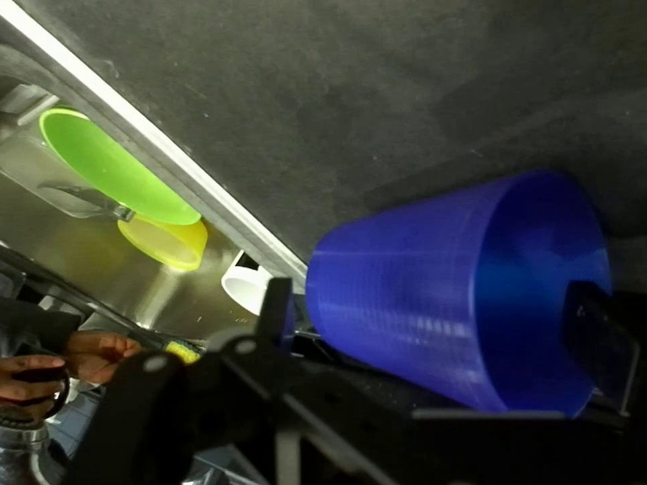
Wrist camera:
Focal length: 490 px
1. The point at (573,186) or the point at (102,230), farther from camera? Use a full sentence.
Checking the point at (573,186) against the point at (102,230), the farther from the camera turns out to be the point at (102,230).
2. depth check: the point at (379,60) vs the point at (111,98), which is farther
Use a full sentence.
Of the two, the point at (379,60) and the point at (111,98), the farther is the point at (111,98).
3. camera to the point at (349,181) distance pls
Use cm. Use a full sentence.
The distance between the lens and the point at (349,181) is 21.9 centimeters.
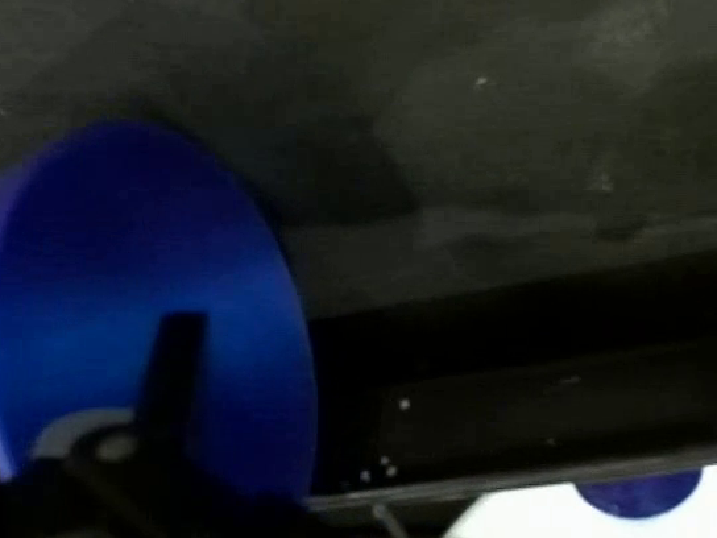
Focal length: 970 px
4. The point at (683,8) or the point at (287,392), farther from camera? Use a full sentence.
Checking the point at (683,8) against the point at (287,392), the farther from the camera turns out to be the point at (287,392).
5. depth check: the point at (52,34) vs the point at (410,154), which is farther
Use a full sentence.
Of the two, the point at (52,34) and the point at (410,154), the farther is the point at (410,154).
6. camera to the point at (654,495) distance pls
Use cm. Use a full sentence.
The distance between the lens and the point at (654,495) is 20.0 centimeters.
